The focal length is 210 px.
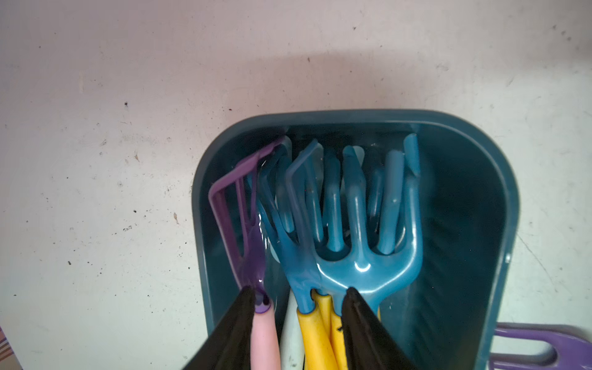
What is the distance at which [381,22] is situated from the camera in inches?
5.42

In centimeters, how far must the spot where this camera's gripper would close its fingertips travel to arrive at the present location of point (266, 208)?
6.0

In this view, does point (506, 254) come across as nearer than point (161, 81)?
Yes

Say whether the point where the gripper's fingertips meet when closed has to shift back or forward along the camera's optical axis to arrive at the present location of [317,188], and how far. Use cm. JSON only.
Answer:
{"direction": "forward", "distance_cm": 3.6}

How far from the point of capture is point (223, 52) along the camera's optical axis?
159 mm

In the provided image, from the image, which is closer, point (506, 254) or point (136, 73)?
point (506, 254)

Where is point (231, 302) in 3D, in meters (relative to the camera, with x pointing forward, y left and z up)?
(0.149, 0.047, -0.081)

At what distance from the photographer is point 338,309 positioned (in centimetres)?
14.3

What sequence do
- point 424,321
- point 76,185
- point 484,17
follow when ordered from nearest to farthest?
point 484,17 → point 424,321 → point 76,185

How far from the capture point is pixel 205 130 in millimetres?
175

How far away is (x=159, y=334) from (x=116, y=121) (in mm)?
223

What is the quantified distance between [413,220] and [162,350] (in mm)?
308

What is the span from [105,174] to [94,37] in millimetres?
112

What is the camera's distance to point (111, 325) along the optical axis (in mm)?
250

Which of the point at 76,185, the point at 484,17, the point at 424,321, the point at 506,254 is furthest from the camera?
the point at 76,185

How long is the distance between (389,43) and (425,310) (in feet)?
0.617

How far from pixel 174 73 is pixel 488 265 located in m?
0.243

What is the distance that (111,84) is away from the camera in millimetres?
180

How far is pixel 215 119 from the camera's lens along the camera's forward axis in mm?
172

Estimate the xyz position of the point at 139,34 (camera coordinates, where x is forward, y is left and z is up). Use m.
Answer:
(0.167, 0.127, 0.112)

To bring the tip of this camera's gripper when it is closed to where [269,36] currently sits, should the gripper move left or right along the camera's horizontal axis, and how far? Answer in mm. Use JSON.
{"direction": "left", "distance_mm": 20}

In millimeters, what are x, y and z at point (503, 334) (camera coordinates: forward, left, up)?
(174, -174, -120)

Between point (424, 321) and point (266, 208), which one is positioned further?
point (424, 321)

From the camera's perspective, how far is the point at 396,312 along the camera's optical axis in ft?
0.600

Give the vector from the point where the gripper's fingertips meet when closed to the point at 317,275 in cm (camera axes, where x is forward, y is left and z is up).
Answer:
(3.6, -1.3, -0.5)

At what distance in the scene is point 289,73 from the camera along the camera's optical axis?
0.154 meters

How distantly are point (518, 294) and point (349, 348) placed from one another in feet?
0.586
